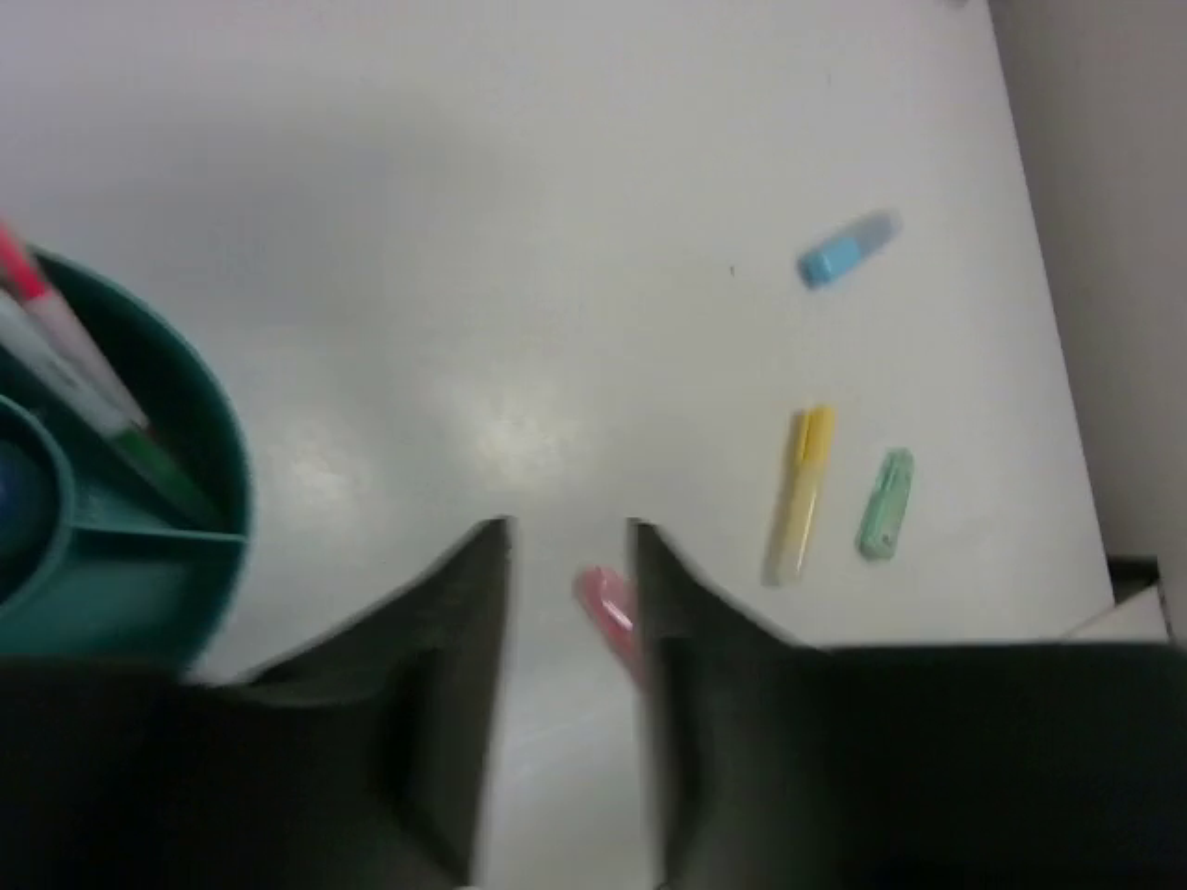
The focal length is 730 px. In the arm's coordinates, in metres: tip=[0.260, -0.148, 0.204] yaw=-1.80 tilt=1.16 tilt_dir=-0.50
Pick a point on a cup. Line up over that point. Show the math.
Cup: at (219, 455)
Where the gripper would land: (336, 573)
Error right in the picture ≈ -0.055 m
Error up in the picture ≈ 0.034 m
Picture right, in the arm's axes = (cos(yaw), sin(yaw)) = (cos(-1.80), sin(-1.80)) = (-0.227, -0.974)
Picture up, in the arm's axes = (-sin(yaw), cos(yaw)) = (0.974, -0.227)
Move = error right × picture right + error up × picture up = -0.055 × (-0.227, -0.974) + 0.034 × (0.974, -0.227) = (0.046, 0.046) m
Goal = tip + move = (0.260, -0.148) + (0.046, 0.046) = (0.306, -0.102) m
Length of the move = √(0.046² + 0.046²) = 0.065 m
Lined up before the move (within 0.02 m)? 0.065 ≥ 0.02, so no
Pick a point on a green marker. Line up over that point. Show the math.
Green marker: at (885, 507)
Where the gripper would land: (336, 573)
Error right in the picture ≈ 0.366 m
Error up in the picture ≈ 0.050 m
Picture right, in the arm's axes = (cos(yaw), sin(yaw)) = (cos(-1.80), sin(-1.80)) = (-0.227, -0.974)
Picture up, in the arm's axes = (-sin(yaw), cos(yaw)) = (0.974, -0.227)
Move = error right × picture right + error up × picture up = 0.366 × (-0.227, -0.974) + 0.050 × (0.974, -0.227) = (-0.034, -0.368) m
Goal = tip + move = (0.260, -0.148) + (-0.034, -0.368) = (0.226, -0.516) m
Length of the move = √((-0.034)² + (-0.368)²) = 0.370 m
Lined up before the move (within 0.02 m)? 0.370 ≥ 0.02, so no
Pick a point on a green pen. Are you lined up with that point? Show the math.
Green pen: at (158, 473)
Where the gripper would land: (336, 573)
Error right in the picture ≈ -0.072 m
Error up in the picture ≈ 0.026 m
Picture right, in the arm's axes = (cos(yaw), sin(yaw)) = (cos(-1.80), sin(-1.80)) = (-0.227, -0.974)
Picture up, in the arm's axes = (-sin(yaw), cos(yaw)) = (0.974, -0.227)
Move = error right × picture right + error up × picture up = -0.072 × (-0.227, -0.974) + 0.026 × (0.974, -0.227) = (0.042, 0.064) m
Goal = tip + move = (0.260, -0.148) + (0.042, 0.064) = (0.302, -0.084) m
Length of the move = √(0.042² + 0.064²) = 0.077 m
Lined up (within 0.02 m)? 0.077 ≥ 0.02, so no
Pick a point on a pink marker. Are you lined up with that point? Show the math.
Pink marker: at (611, 605)
Where the gripper would land: (336, 573)
Error right in the picture ≈ 0.139 m
Error up in the picture ≈ -0.015 m
Picture right, in the arm's axes = (cos(yaw), sin(yaw)) = (cos(-1.80), sin(-1.80)) = (-0.227, -0.974)
Picture up, in the arm's axes = (-sin(yaw), cos(yaw)) = (0.974, -0.227)
Move = error right × picture right + error up × picture up = 0.139 × (-0.227, -0.974) + (-0.015) × (0.974, -0.227) = (-0.046, -0.132) m
Goal = tip + move = (0.260, -0.148) + (-0.046, -0.132) = (0.214, -0.280) m
Length of the move = √((-0.046)² + (-0.132)²) = 0.140 m
Lined up (within 0.02 m)? 0.140 ≥ 0.02, so no
